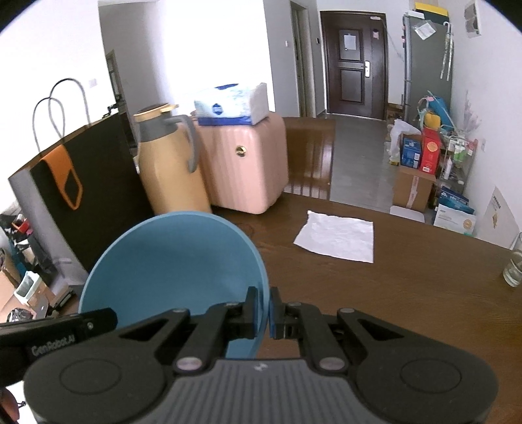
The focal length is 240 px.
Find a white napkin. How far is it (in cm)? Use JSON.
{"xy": [325, 234], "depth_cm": 53.1}
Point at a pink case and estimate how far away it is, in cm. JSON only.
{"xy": [249, 181], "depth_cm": 53.7}
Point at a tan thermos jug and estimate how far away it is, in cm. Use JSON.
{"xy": [167, 158], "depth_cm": 45.7}
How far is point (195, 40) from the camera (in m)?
2.203
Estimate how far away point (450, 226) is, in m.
1.252
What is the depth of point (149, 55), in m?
2.562
